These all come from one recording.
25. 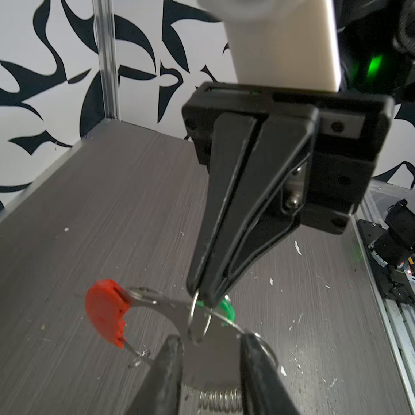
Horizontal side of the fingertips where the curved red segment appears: left
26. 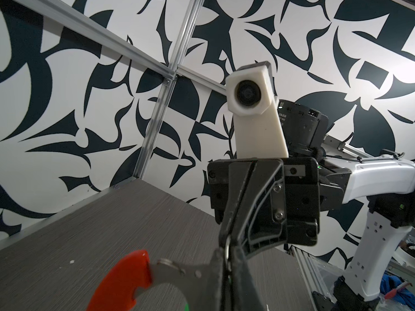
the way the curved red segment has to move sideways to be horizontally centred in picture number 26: right.
